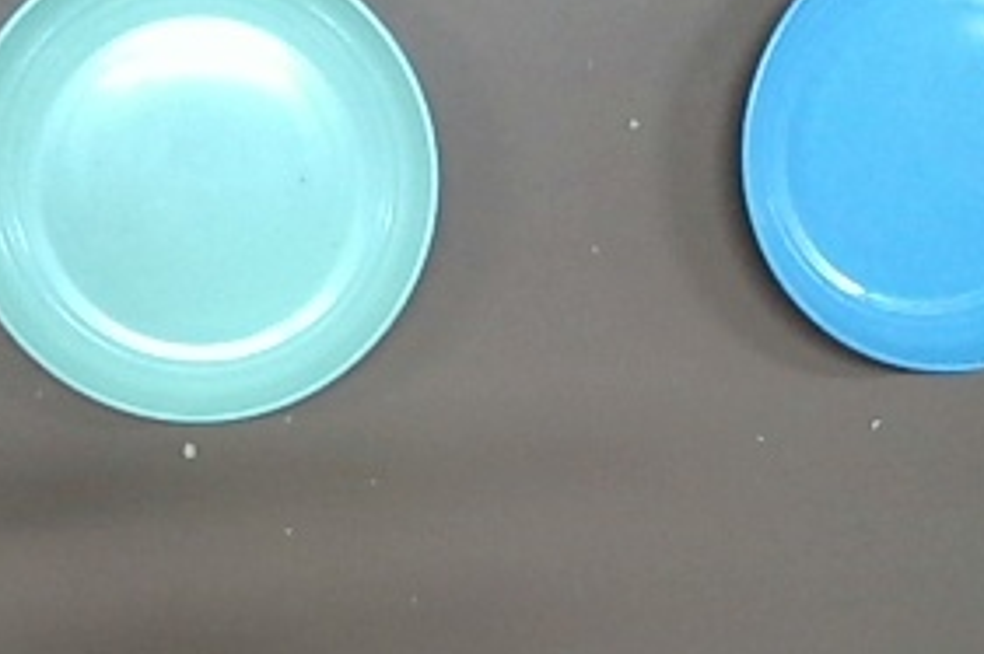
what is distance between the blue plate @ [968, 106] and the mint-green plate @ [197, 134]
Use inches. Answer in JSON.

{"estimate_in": 13.1}

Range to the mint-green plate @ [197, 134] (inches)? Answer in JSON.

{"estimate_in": 22.5}

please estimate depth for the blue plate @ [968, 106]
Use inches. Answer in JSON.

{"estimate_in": 23.0}

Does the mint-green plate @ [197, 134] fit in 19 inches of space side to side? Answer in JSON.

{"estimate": true}

